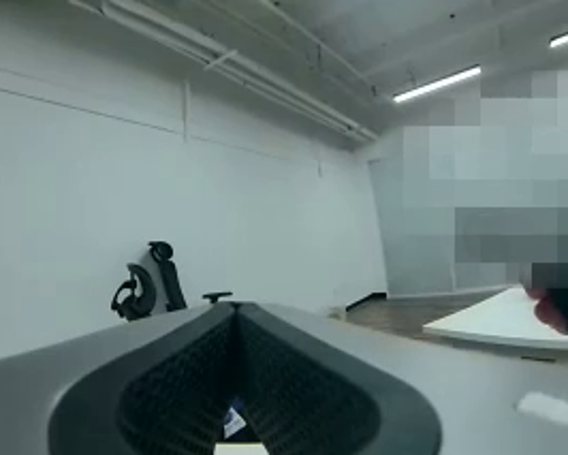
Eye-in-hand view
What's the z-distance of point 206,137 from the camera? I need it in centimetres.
The camera is 712.6 centimetres from point 206,137.

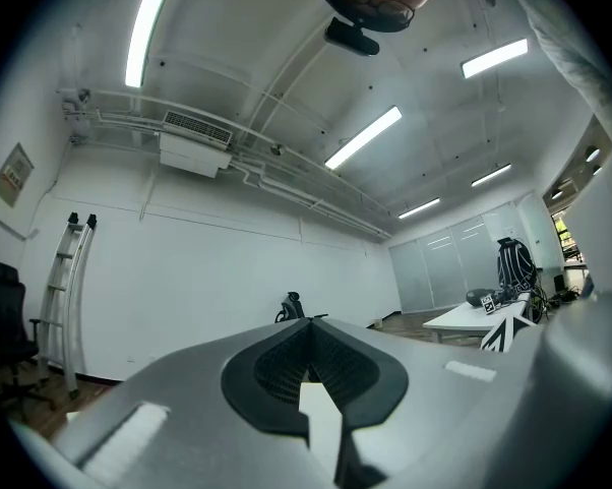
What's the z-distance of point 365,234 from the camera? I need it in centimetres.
The camera is 1147.2 centimetres from point 365,234.

